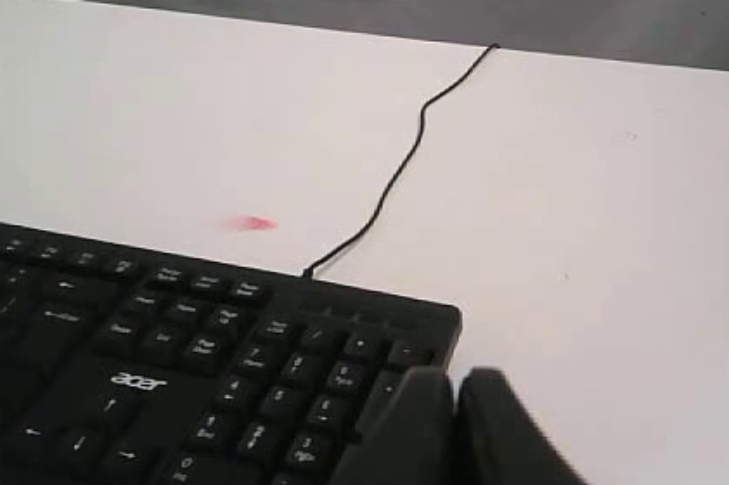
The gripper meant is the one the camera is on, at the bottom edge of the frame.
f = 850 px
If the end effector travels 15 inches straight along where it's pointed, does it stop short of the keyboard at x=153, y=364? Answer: No.
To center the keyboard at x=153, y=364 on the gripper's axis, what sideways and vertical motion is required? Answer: Left 4.5 inches / down 3.7 inches.
